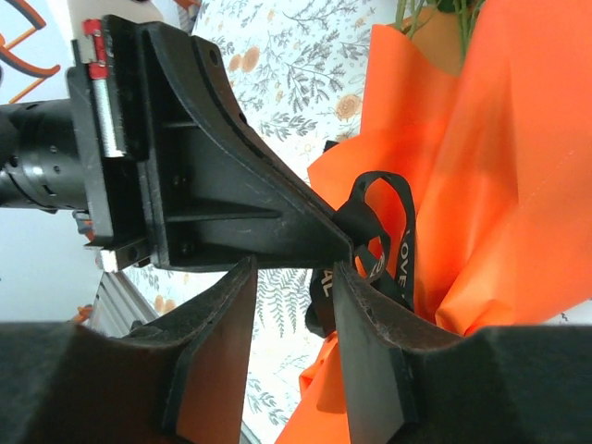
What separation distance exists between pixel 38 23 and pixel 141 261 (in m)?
0.657

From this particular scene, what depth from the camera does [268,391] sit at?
0.399 metres

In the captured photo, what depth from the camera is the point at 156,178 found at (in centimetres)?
14.6

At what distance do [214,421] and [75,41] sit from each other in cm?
13.4

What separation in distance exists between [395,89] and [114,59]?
229 millimetres

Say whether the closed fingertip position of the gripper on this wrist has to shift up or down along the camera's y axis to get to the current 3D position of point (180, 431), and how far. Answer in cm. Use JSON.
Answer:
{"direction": "down", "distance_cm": 1.8}

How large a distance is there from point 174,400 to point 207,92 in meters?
0.127

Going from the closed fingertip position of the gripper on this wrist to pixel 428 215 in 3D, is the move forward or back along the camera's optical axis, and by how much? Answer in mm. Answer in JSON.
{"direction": "forward", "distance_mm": 77}

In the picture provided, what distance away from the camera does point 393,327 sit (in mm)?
79

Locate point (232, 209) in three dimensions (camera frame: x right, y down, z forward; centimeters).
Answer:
(-2.8, -0.5, 15.6)

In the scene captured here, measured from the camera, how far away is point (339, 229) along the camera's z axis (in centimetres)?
15.4

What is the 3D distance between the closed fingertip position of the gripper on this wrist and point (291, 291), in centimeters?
25.8

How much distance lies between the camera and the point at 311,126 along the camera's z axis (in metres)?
0.425

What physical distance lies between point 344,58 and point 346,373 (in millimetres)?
378

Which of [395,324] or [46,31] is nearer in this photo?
[395,324]

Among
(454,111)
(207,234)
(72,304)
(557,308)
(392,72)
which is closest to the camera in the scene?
(207,234)

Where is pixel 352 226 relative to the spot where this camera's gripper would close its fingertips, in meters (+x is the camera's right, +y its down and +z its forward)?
(0.026, -0.017, 0.014)

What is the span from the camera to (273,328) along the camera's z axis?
1.346ft

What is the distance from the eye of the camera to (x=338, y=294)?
0.130m

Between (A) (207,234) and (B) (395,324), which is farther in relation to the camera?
(A) (207,234)

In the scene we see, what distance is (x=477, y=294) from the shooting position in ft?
0.666

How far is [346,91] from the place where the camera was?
39.6 centimetres

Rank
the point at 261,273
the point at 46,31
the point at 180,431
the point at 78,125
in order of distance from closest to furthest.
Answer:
the point at 180,431 < the point at 78,125 < the point at 261,273 < the point at 46,31

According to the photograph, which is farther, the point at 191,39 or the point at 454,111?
the point at 454,111

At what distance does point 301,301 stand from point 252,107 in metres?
0.282

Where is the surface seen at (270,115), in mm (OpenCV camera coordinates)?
(-36, -139, 481)

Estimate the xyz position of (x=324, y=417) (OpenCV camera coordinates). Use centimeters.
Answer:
(1.6, 12.3, 22.5)
